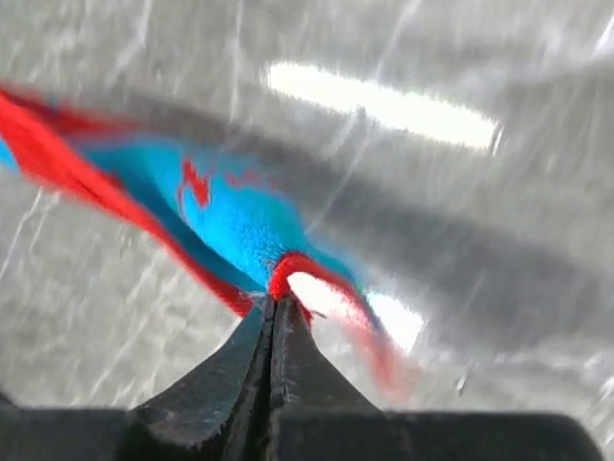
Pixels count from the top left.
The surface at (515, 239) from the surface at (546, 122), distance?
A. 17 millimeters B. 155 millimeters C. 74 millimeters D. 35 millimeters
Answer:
C
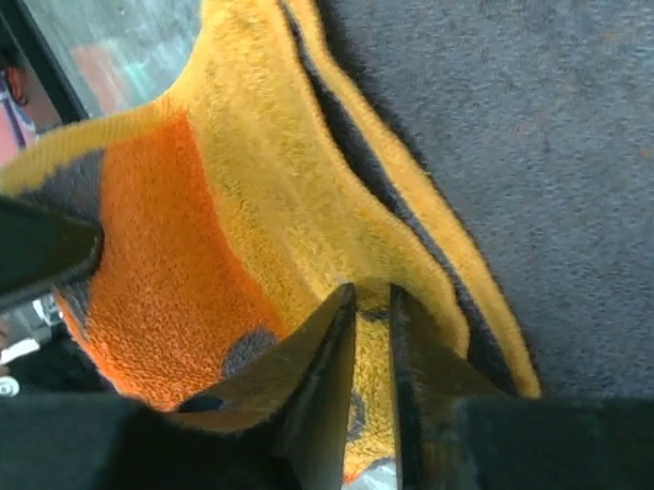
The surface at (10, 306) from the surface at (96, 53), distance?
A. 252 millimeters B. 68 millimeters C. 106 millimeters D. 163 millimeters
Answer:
D
